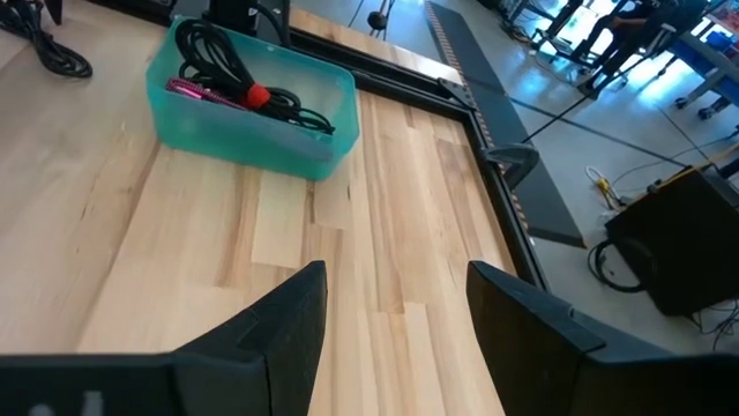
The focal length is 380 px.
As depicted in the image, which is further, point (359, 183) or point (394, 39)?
point (394, 39)

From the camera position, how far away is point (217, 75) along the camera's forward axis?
0.38 metres

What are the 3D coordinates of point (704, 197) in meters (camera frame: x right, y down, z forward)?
(1.749, -0.073, 1.918)

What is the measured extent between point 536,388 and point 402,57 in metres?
0.67

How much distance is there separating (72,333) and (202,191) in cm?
14.2

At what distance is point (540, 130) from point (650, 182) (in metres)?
1.26

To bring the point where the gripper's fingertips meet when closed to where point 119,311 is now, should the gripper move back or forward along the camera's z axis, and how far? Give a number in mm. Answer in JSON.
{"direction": "forward", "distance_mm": 137}

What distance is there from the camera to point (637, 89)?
15.928 ft

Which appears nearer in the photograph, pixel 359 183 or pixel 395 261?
pixel 395 261

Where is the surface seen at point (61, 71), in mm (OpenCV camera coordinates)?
(-284, -130, 343)

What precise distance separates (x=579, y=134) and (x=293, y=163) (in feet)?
11.51

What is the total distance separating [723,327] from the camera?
7.296ft

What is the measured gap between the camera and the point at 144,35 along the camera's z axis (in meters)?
0.43

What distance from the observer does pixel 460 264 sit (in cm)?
40.3

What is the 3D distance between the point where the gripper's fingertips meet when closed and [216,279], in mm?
220

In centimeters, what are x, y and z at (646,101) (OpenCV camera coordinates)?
(362.3, -143.2, 481.5)

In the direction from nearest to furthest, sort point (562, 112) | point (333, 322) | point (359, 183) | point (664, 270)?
1. point (333, 322)
2. point (359, 183)
3. point (664, 270)
4. point (562, 112)

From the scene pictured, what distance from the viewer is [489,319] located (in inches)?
3.56

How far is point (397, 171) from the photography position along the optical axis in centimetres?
45.8

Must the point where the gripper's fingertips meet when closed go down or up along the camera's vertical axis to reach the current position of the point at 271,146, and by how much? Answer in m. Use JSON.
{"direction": "up", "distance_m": 0.079}

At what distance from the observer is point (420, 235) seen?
1.329 ft

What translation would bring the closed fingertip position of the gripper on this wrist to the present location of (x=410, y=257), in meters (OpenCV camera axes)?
(0.032, 0.028, 0.271)

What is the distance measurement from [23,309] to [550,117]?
358.9 cm

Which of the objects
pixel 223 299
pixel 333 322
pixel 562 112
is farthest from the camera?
pixel 562 112

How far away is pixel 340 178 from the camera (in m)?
0.41

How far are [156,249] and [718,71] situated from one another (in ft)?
18.38

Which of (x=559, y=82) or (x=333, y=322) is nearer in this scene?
(x=333, y=322)
